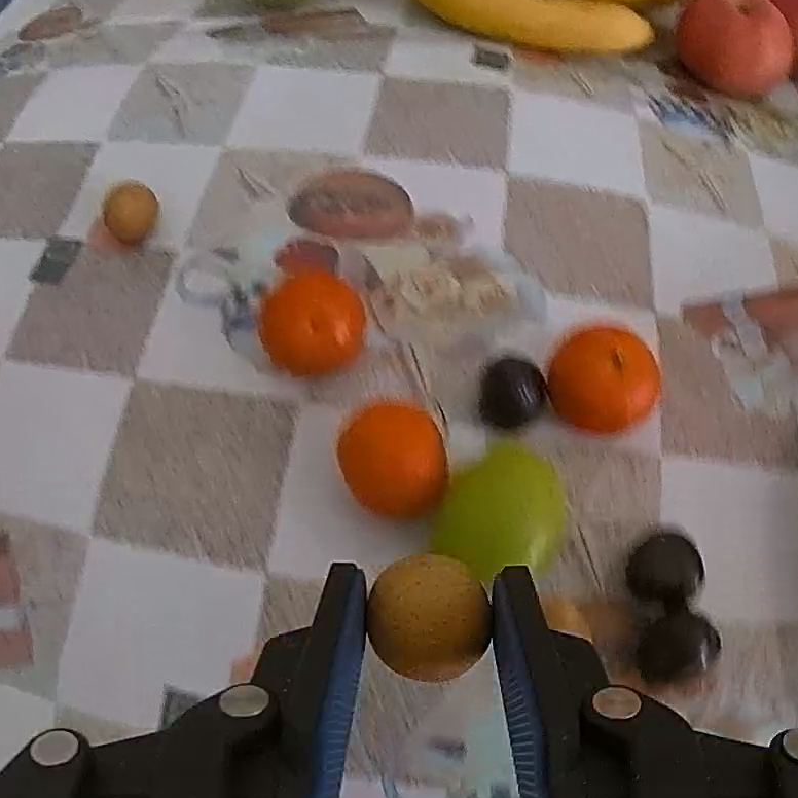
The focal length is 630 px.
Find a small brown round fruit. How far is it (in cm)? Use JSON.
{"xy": [429, 618], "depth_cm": 11.1}
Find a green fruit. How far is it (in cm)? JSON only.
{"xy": [499, 512], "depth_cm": 17.8}
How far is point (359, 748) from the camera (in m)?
0.176
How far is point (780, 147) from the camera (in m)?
0.298
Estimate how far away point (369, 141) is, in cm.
27.3
